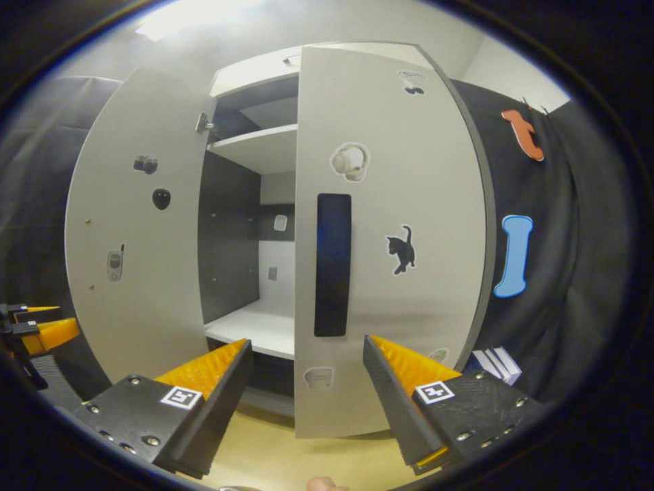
How much jaw opening does the dark handle require (inches)?
1.5
Distance from the dark handle seen at (x=333, y=264) to the black cat seen at (x=401, y=249) (inches)?
3.2
